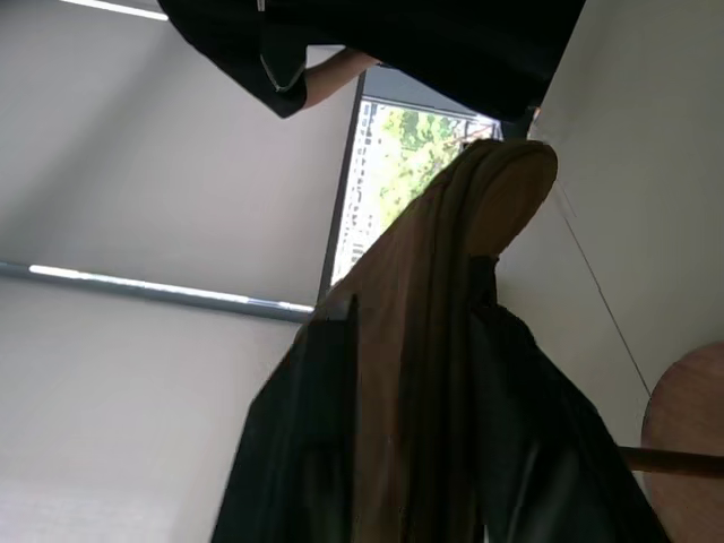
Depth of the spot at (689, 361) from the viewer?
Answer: About 10.2 inches.
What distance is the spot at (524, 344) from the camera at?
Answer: 3.0 inches.
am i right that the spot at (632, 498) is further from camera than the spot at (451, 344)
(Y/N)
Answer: N
